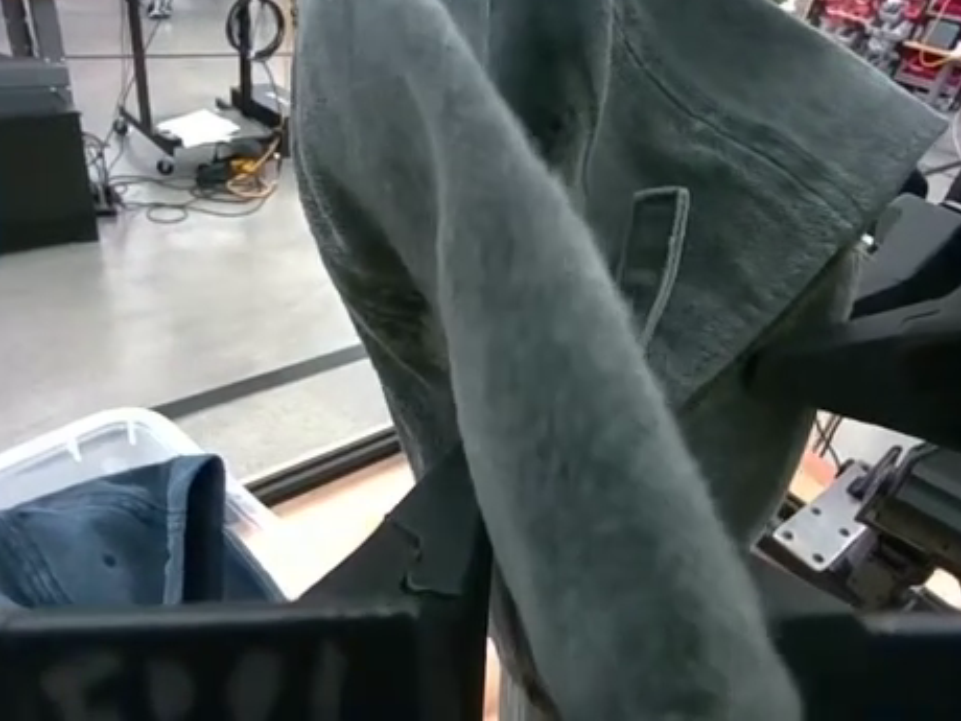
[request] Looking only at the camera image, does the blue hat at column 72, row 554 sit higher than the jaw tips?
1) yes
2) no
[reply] 2)
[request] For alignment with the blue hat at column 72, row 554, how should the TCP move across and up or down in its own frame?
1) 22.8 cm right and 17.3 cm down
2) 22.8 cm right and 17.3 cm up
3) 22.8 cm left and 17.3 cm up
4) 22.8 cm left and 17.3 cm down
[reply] 4)
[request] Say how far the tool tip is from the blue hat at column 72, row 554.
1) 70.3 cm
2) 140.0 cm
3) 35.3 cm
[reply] 3)
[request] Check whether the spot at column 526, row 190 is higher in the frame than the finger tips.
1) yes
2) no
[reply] 1)
